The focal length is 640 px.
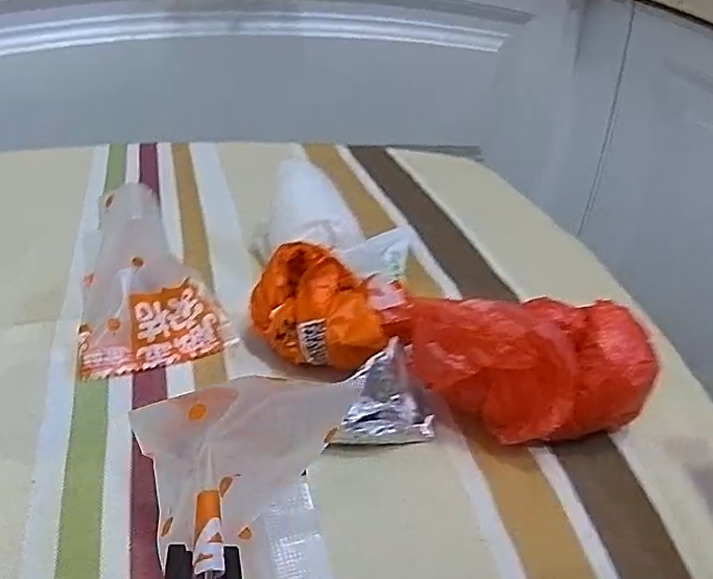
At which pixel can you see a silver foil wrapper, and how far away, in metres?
[381, 408], 0.200 metres

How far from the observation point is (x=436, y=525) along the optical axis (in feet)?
0.586

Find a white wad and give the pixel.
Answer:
[308,204]

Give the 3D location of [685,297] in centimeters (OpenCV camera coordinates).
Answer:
(36.5, -0.7, 64.7)

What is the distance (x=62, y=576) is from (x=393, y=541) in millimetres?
91

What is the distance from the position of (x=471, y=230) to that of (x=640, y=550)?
21.3 cm

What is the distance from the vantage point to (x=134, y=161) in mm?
388

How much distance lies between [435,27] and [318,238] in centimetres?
45.2

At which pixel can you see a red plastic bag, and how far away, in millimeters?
(537,366), 194 millimeters

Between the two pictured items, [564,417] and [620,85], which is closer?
[564,417]

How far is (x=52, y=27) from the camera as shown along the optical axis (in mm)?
464

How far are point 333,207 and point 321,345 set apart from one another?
8.4 cm

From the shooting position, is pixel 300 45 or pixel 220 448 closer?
pixel 220 448

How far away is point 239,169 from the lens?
0.390 meters

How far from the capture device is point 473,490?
19.3cm

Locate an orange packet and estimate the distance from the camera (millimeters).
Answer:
(313, 304), 215 millimeters

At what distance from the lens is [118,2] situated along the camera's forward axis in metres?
0.479

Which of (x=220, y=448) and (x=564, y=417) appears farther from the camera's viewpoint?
(x=564, y=417)

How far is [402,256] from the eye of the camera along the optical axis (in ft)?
0.984

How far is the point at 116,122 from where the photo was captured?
531 millimetres

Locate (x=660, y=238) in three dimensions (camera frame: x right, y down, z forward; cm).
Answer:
(34.4, -7.0, 67.1)
